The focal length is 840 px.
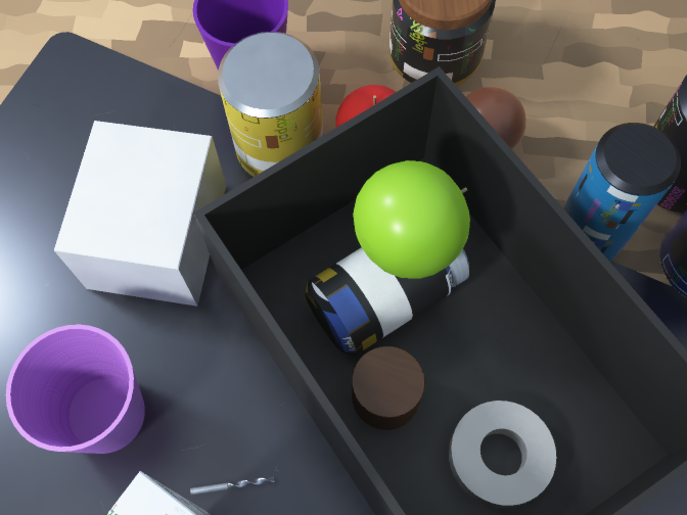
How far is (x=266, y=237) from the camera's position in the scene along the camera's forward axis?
0.637 m

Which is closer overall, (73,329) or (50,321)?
(73,329)

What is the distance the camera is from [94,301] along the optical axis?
0.653 meters

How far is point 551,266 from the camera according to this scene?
23.53 inches

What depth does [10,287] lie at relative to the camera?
658 millimetres

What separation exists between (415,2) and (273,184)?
0.191 metres

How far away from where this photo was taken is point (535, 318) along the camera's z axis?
0.643 m

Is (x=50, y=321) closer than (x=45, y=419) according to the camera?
No

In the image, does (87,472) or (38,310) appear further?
(38,310)

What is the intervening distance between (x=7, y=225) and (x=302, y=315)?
0.257 meters

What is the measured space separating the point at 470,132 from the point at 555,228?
3.57 inches

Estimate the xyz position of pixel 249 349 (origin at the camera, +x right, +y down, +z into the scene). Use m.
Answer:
(-0.071, 0.071, 0.638)

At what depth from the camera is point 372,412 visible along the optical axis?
1.872 ft

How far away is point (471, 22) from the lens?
2.131 feet

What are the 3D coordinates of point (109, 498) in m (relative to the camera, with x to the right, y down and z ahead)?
(-0.168, 0.173, 0.597)

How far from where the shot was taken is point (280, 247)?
2.186 feet

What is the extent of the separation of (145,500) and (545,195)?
1.031ft
